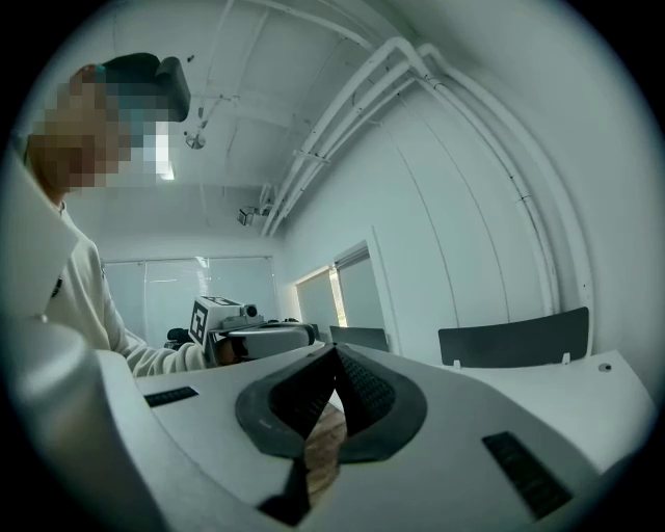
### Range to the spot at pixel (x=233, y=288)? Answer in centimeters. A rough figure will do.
Looks like 245 centimeters.

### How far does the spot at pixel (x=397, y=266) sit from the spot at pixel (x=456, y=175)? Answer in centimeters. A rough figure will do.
Just about 77 centimeters.

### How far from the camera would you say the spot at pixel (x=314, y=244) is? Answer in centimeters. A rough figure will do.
I'd estimate 217 centimeters.

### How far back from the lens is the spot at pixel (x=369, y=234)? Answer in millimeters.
The spot at pixel (x=369, y=234) sits about 1362 millimeters away.

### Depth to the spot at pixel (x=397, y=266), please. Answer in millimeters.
It's 1166 millimeters away.

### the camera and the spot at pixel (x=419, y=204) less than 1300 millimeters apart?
yes

